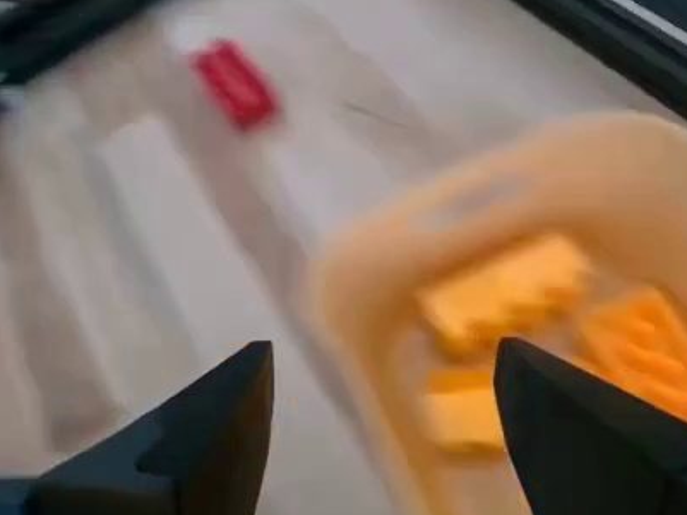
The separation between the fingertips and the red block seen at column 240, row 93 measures 258 millimeters.
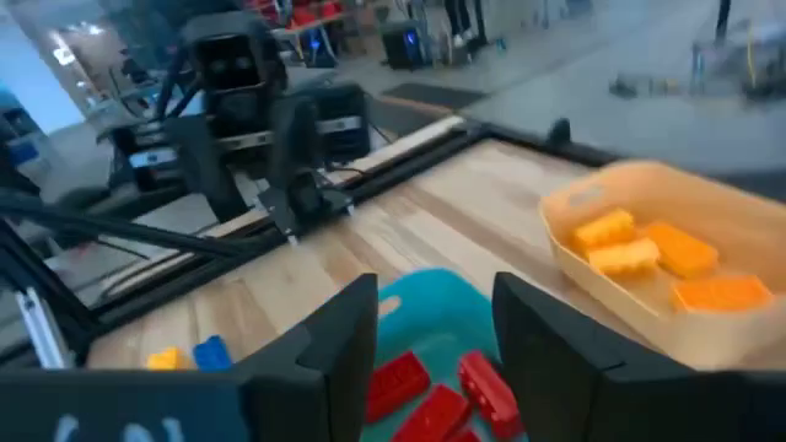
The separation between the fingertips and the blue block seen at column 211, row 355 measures 411 millimeters.
